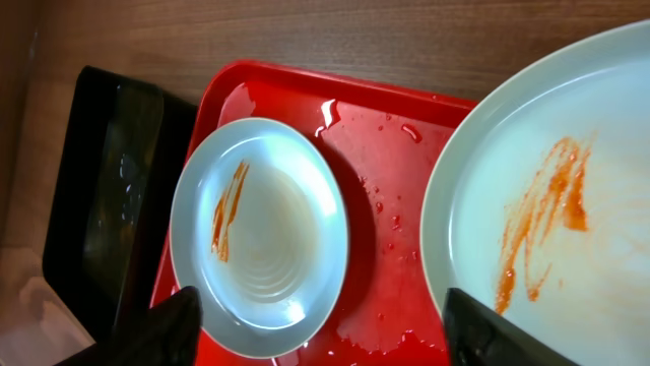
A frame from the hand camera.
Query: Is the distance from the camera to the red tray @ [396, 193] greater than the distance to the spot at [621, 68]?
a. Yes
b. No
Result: a
